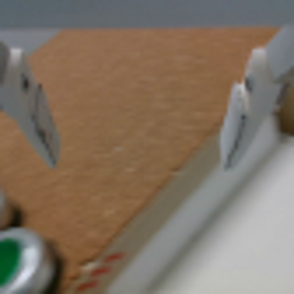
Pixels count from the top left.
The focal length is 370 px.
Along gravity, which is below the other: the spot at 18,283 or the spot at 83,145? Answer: The spot at 83,145 is lower.
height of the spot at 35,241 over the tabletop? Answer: Its height is 31 millimeters.
